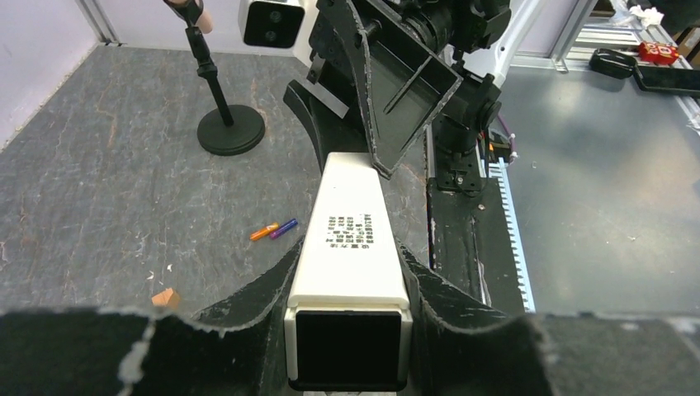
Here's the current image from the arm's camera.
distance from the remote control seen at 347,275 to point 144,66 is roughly 834 mm
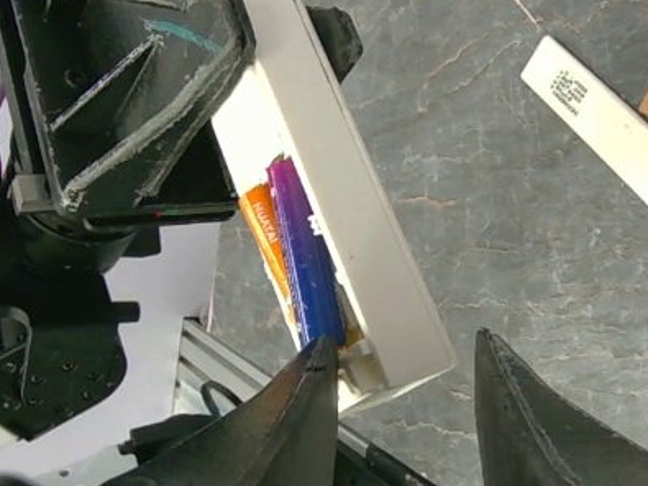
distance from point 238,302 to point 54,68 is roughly 504 mm
